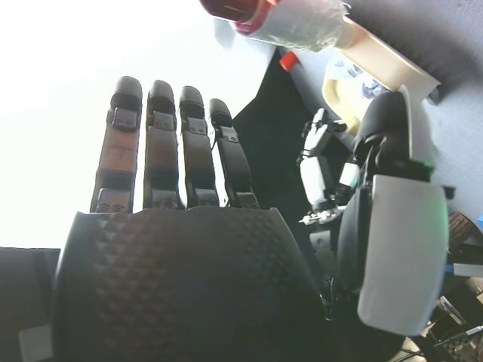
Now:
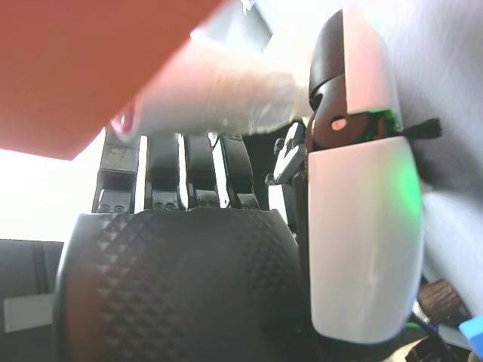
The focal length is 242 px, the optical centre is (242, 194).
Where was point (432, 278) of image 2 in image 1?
hidden
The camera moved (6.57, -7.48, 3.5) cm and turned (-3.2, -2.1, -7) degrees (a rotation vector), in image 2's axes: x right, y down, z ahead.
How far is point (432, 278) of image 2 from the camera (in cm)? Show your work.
In image 1: hidden, so can't triangulate
Depth by eye ~ 40.6 cm
